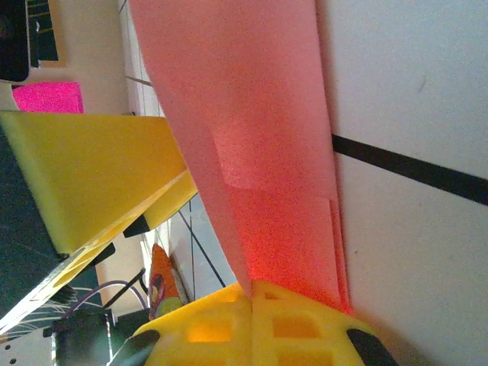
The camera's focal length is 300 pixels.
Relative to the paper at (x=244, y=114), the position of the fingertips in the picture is lower.
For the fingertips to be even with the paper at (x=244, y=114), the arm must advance 10 mm.
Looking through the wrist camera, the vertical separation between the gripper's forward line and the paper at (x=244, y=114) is 54 mm up.
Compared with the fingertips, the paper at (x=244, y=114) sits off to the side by 2 mm to the left.
